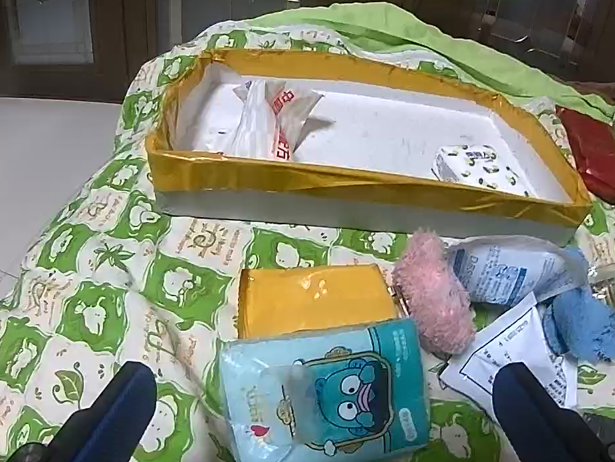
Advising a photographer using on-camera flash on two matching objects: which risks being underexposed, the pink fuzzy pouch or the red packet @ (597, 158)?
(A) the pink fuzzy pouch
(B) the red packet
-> (B)
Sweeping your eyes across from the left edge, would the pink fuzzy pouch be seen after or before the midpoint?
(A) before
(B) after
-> (B)
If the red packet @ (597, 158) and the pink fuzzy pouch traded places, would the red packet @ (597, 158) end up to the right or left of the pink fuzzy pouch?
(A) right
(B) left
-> (B)
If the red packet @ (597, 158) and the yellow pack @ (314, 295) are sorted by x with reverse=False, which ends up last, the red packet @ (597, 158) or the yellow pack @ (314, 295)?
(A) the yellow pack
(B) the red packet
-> (B)
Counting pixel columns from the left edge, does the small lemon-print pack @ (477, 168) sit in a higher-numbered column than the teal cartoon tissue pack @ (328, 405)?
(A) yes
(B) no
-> (A)
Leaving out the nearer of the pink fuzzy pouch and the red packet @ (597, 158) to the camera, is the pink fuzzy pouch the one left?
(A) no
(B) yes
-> (A)
